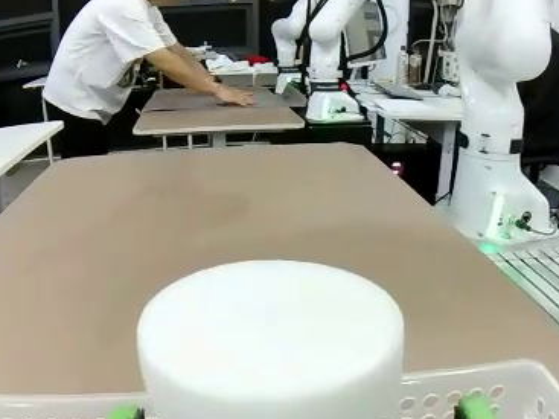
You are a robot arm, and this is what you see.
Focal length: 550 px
The z-distance from the camera to the point at (19, 61) is 452.7 cm.
Of the two, the point at (358, 396) and the point at (357, 3), the farther is the point at (357, 3).
The point at (511, 142) is at a depth of 88.2 cm.
The camera sees the point at (54, 261) at a depth of 55.3 cm.
The z-distance from the camera to the point at (323, 15) is 189.9 cm.
In camera coordinates, the point at (431, 319) has a depth of 43.4 cm.
